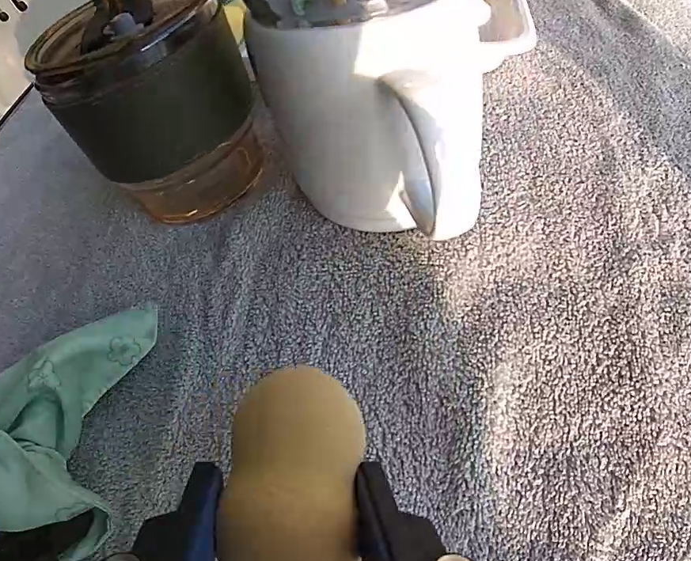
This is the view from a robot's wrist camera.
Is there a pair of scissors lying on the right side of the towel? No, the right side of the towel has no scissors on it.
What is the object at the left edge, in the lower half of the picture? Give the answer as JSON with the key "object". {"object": "green cloth with a flower pattern"}
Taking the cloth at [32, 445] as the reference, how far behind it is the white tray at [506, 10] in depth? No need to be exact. By about 14 centimetres.
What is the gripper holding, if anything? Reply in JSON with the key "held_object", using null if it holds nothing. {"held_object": "tan, gourd-shaped sponge-like object"}
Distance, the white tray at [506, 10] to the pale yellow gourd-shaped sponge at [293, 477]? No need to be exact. 31 centimetres or so.
